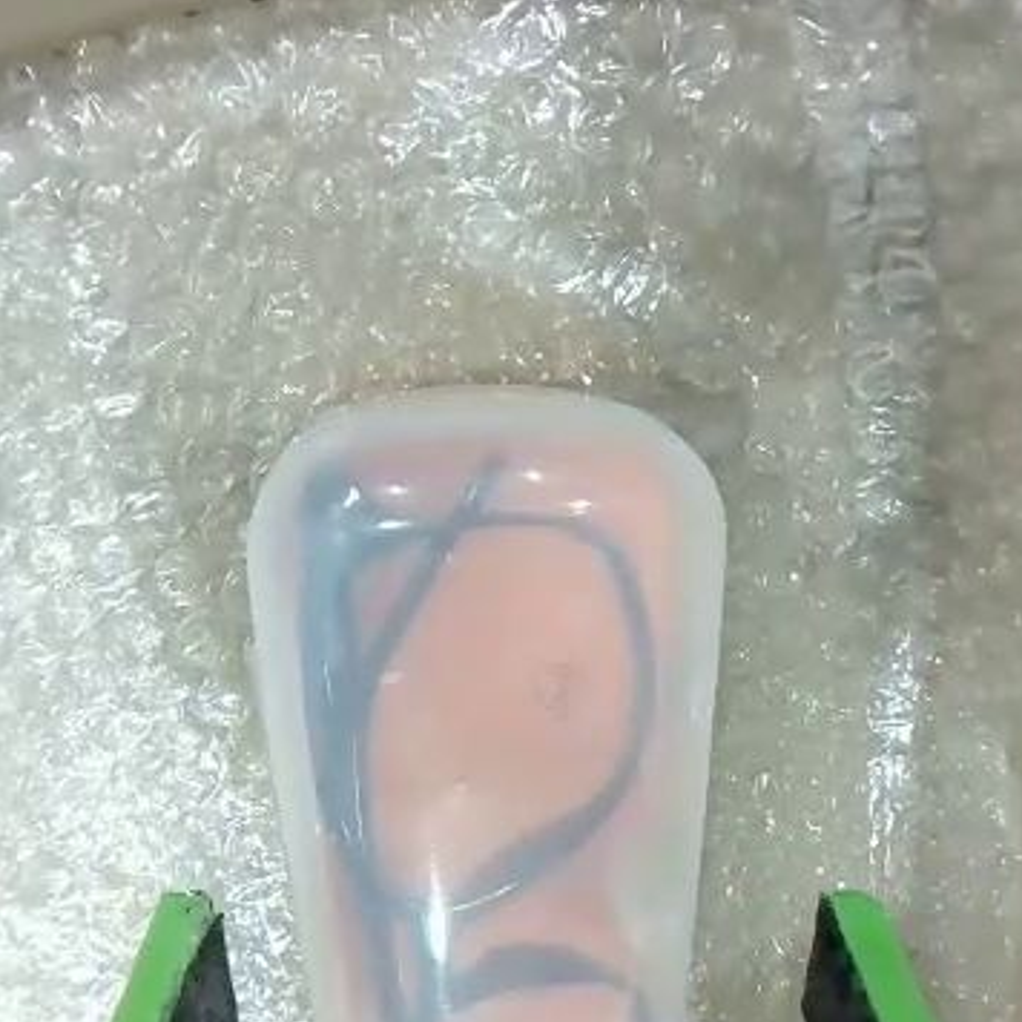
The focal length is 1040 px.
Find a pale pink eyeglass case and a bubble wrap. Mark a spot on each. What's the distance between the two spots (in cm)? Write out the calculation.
Pale pink eyeglass case: pixel (492, 810), depth ≈ 14.4 cm
Bubble wrap: pixel (18, 523), depth ≈ 13.0 cm
Gap in the image plane ≈ 7.8 cm
Depth gap = 14.4 − 13.0 = 1.4 cm
Distance = √(gap in the image plane² + depth gap²) = √(7.8² + 1.4²) = 7.9 cm
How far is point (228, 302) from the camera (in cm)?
12.2
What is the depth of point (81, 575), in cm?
13.4
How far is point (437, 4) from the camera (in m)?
0.11
